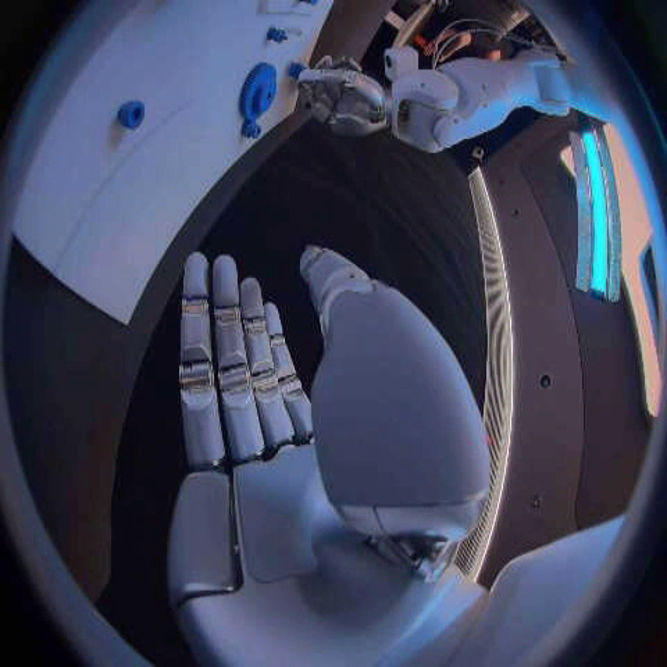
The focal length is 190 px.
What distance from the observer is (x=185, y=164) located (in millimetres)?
122

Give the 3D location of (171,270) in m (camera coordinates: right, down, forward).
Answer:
(-0.207, -0.067, 0.192)

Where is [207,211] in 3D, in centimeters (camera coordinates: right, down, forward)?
(-17.4, -14.0, 21.6)

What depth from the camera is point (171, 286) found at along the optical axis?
210 millimetres

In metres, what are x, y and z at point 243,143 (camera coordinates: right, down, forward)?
(-0.119, -0.214, 0.196)

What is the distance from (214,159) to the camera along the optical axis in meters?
0.161

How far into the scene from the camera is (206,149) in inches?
5.43

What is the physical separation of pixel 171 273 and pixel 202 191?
9.6 cm

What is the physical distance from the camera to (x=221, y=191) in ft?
0.733

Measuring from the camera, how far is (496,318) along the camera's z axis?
3.626 ft

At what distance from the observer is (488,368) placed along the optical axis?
3.415 ft

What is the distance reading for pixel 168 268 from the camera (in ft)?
0.605

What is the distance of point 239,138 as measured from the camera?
0.593 ft
